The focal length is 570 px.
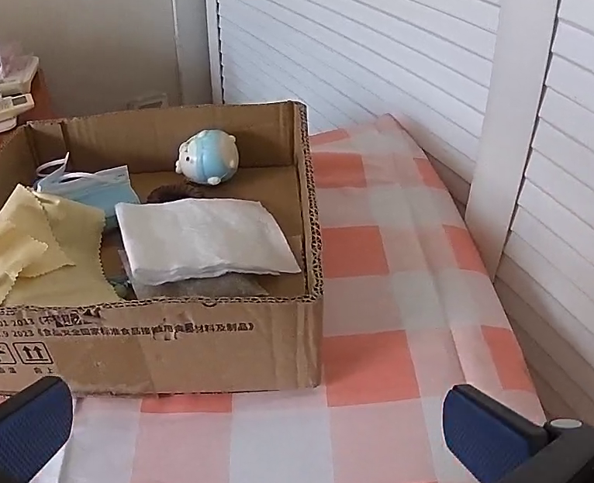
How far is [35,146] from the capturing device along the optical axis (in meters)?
0.48

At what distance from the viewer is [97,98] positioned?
106.2cm

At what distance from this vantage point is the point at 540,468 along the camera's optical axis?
0.07m

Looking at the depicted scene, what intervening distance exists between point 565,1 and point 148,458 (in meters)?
0.38

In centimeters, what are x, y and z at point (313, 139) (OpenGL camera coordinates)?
(1.8, 10.6, -59.7)

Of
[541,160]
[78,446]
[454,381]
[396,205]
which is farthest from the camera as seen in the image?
[396,205]

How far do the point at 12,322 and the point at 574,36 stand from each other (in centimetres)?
38.1

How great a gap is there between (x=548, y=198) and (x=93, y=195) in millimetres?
340

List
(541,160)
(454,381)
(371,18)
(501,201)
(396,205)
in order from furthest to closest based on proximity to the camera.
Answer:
1. (371,18)
2. (396,205)
3. (501,201)
4. (541,160)
5. (454,381)

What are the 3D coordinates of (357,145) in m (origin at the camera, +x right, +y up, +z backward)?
(0.059, 0.094, -0.560)

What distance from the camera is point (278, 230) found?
1.380 ft

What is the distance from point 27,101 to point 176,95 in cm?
43.0

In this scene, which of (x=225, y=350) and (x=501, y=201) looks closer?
(x=225, y=350)

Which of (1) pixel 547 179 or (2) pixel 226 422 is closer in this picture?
(2) pixel 226 422

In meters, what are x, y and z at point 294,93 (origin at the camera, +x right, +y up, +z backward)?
(-0.003, 0.215, -0.824)

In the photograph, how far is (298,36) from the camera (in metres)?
0.76

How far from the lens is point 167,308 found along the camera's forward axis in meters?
0.28

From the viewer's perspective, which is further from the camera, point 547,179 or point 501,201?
point 501,201

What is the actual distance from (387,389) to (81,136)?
1.113 ft

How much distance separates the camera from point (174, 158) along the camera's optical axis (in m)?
0.51

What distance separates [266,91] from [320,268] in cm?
66.5

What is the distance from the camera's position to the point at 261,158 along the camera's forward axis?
510 mm

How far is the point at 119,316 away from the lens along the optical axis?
0.28 meters
